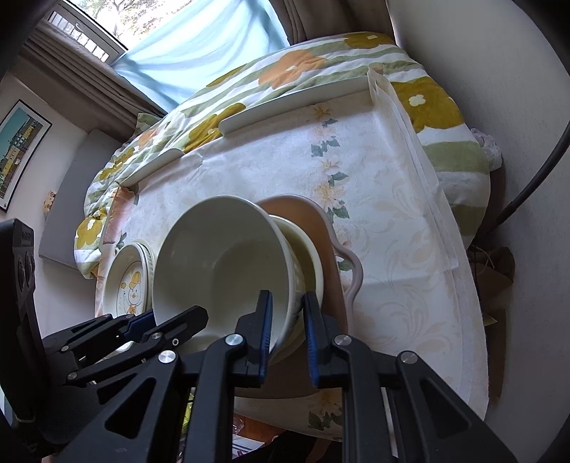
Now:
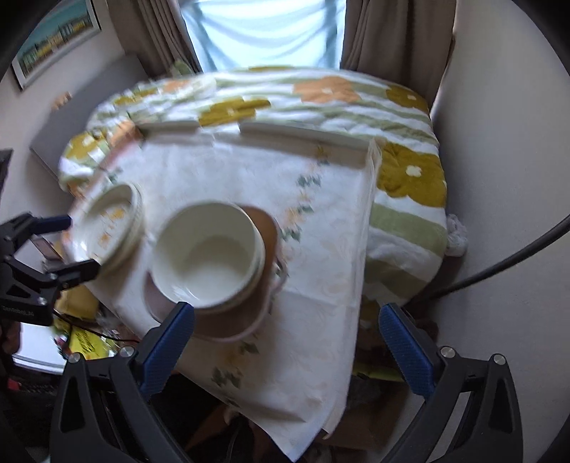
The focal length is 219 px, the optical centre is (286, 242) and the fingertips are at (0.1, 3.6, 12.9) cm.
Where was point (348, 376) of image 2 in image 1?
[482, 361]
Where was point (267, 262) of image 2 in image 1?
[323, 260]
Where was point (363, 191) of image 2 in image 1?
[390, 128]
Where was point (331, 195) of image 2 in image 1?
[357, 150]
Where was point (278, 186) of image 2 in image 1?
[292, 168]
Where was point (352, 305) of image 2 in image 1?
[451, 266]
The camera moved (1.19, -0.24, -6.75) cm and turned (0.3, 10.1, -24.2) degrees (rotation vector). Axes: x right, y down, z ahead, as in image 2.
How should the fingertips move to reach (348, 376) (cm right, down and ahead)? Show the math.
In image 1: (482, 361)
Lens distortion: too large to triangulate
Depth ≈ 19.0 cm
Right of the camera ≈ 6.5 cm
Down from the camera ≈ 14.0 cm
From the fingertips = (right, down, depth) - fingertips = (6.5, 14.0, 19.0) - (0.1, 3.6, 12.9) = (6.4, 10.4, 6.1) cm
Between the fingers? no
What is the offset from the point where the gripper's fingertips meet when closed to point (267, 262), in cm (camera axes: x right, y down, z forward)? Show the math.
In image 1: (323, 260)
Lens distortion: small
Corrected for the turn = (323, 260) rotated by (-0.3, -10.1, 24.2) degrees = (274, 266)
Parallax in x = 274 - 267 = 7 px, too small to triangulate
Depth ≈ 20.1 cm
Right of the camera = (x - centre x) × depth / focal length = (267 - 286) × 20.1 / 219 = -1.7 cm
Down from the camera = (y - centre y) × depth / focal length = (262 - 242) × 20.1 / 219 = 1.8 cm
From the fingertips = (right, down, depth) - fingertips = (-1.7, 1.8, 20.1) - (0.1, 3.6, 12.9) = (-1.8, -1.8, 7.2) cm
Between the fingers? no
